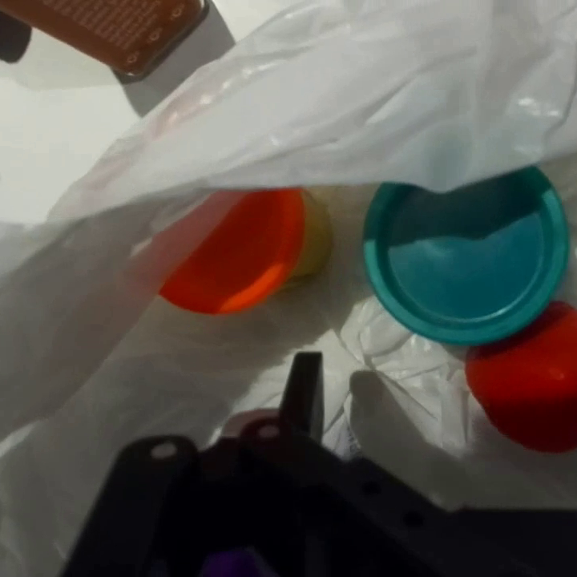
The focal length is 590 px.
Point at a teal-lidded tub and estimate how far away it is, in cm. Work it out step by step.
Position in the image: (466, 264)
Opposite edges: (367, 271), (569, 248)
Size in pixels = sqrt((569 - 367)^2 + (271 - 248)^2) = 203 px
True size ≈ 5.0 cm
Depth = focal length * true size / size in pixels = 590 * 5.0 / 203 = 14.5 cm
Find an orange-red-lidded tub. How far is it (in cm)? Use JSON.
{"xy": [241, 256], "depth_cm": 15.9}
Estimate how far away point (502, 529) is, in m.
0.090
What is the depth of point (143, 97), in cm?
22.6
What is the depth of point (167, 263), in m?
0.151
